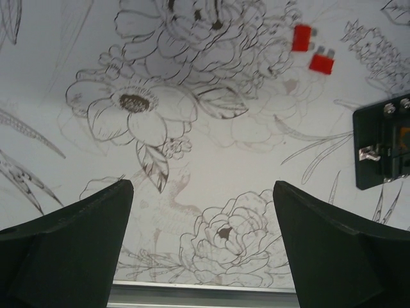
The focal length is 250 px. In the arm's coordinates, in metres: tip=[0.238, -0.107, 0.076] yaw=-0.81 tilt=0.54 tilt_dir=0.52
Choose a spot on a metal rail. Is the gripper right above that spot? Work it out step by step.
Metal rail: pixel (205, 295)
Spot straight below the gripper: (186, 146)
Error right in the image ≈ 0.018 m
Error up in the image ≈ -0.184 m
Image right, in the arm's axes = (cos(yaw), sin(yaw)) = (cos(-0.81), sin(-0.81)) = (0.689, -0.724)
Image up, in the arm's axes = (-sin(yaw), cos(yaw)) = (0.724, 0.689)
Move = error right * image right + error up * image up = 0.018 * (0.689, -0.724) + (-0.184) * (0.724, 0.689) = (-0.121, -0.140) m
Goal = tip + move = (0.238, -0.107) + (-0.121, -0.140) = (0.117, -0.247) m
Length of the move = sqrt((-0.121)^2 + (-0.140)^2) = 0.185 m
Lined up (within 0.02 m)? 0.185 >= 0.02, so no
